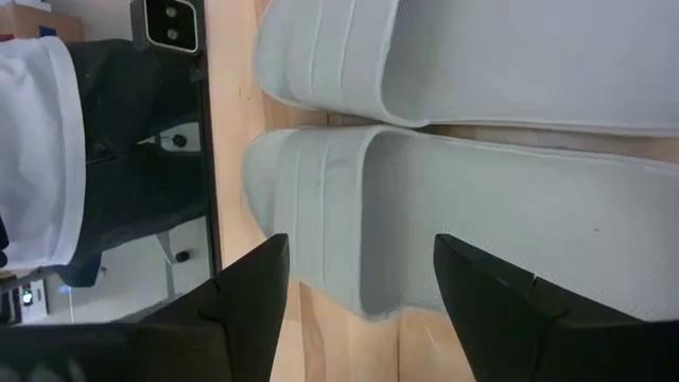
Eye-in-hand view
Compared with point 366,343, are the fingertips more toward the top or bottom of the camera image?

Top.

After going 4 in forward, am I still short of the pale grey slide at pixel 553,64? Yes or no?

No.

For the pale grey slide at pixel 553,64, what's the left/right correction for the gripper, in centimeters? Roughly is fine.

Right by 8 cm.

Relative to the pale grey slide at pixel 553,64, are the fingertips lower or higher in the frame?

Lower.

